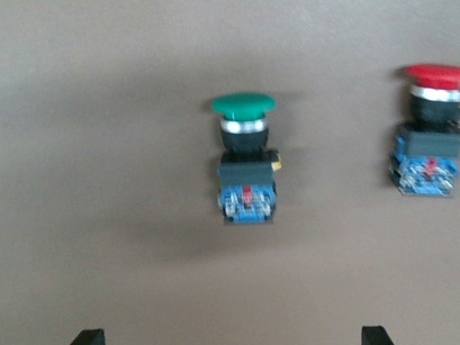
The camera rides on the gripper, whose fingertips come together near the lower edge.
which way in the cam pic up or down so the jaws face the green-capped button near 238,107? up
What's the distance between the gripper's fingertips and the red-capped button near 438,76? 179 mm
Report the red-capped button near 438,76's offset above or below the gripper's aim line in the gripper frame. up by 106 mm
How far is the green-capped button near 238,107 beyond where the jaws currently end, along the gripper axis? 96 mm
